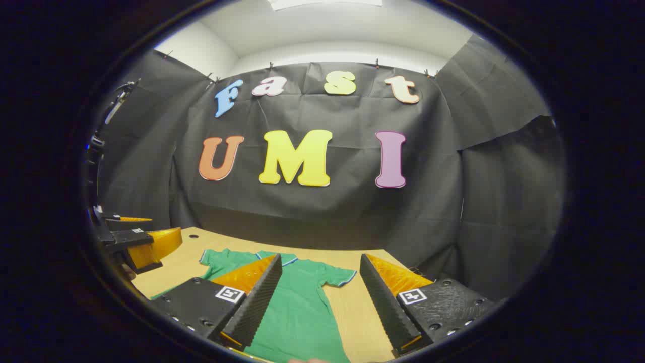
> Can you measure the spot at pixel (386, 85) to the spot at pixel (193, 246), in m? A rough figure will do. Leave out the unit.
1.47
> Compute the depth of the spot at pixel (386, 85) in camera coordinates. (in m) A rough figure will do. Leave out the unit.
0.78
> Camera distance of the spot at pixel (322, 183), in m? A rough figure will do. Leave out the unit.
0.74
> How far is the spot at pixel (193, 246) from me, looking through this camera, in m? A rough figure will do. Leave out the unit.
0.51
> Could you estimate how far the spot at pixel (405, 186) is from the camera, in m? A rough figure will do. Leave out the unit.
0.70
